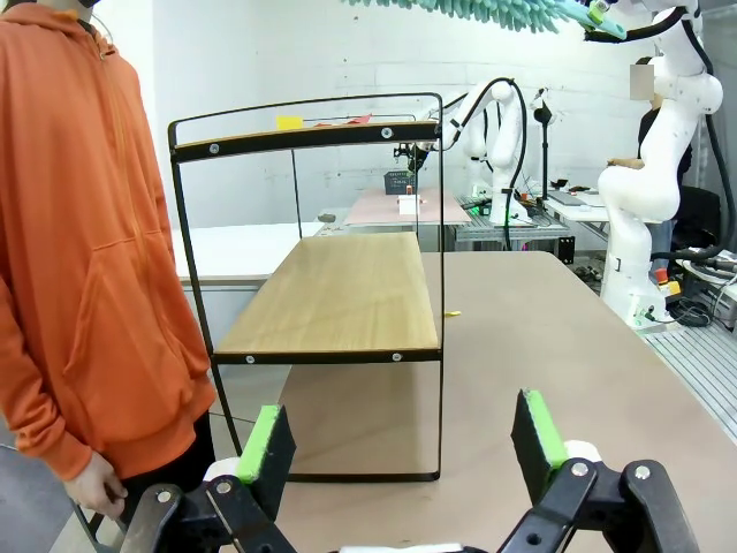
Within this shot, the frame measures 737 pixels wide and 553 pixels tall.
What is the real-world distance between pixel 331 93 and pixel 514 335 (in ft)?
10.561

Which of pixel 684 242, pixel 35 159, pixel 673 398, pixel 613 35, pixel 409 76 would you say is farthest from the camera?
pixel 409 76

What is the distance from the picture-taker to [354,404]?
53.4 cm

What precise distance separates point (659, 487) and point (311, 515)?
1.168 ft

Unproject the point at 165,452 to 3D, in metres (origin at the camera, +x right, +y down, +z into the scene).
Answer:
(-0.286, 0.209, 0.486)

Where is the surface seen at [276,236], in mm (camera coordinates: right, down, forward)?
(-358, -217, 1445)

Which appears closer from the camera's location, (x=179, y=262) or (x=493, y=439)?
(x=493, y=439)

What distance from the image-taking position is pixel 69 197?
1.143ft

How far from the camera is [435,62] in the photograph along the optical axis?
10.262 feet

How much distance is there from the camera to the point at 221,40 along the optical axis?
88.67 inches

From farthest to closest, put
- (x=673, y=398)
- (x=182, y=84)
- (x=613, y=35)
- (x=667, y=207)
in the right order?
(x=182, y=84), (x=667, y=207), (x=673, y=398), (x=613, y=35)

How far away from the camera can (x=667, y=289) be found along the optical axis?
98.0cm

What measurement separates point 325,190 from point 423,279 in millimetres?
3286

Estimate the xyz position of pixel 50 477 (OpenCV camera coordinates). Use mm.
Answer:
(-1348, 742, 1216)

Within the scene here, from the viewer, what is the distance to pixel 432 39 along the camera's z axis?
3050 millimetres

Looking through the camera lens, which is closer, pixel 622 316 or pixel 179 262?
pixel 622 316

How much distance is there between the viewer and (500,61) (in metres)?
3.095

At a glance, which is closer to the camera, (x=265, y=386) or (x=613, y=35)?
(x=613, y=35)

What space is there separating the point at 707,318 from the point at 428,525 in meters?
1.062

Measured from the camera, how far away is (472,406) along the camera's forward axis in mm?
512

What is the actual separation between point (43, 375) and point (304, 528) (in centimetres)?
32.8

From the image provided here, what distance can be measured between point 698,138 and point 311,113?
3.463 m

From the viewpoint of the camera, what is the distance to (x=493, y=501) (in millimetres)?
363
